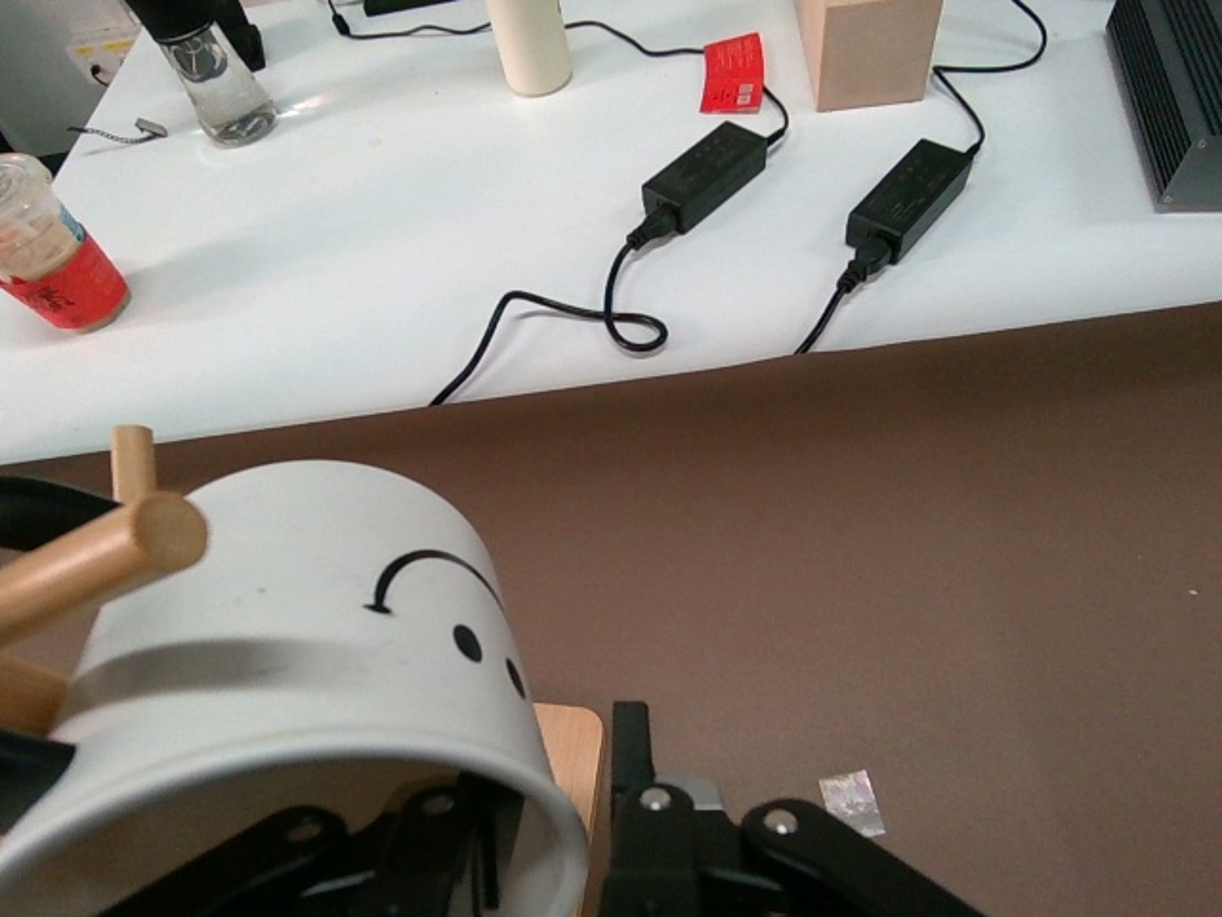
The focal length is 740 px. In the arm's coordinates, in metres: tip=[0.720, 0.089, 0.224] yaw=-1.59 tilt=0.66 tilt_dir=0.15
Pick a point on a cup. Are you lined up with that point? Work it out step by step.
Cup: pixel (329, 663)
Where the gripper would land if it went straight down: (570, 746)
Error right in the picture: about -0.032 m
Error up in the picture: about 0.004 m
Picture right, in the arm's axes = (cos(yaw), sin(yaw)) = (cos(-1.59), sin(-1.59)) = (-0.019, -1.000)
Picture up, in the arm's axes = (-sin(yaw), cos(yaw)) = (1.000, -0.019)
Move = error right * picture right + error up * picture up = -0.032 * (-0.019, -1.000) + 0.004 * (1.000, -0.019) = (0.005, 0.032) m
New position = tip + move = (0.720, 0.089) + (0.005, 0.032) = (0.725, 0.121) m
Length of the move = sqrt(0.005^2 + 0.032^2) = 0.032 m
Lined up (within 0.02 m)? 0.032 >= 0.02, so no
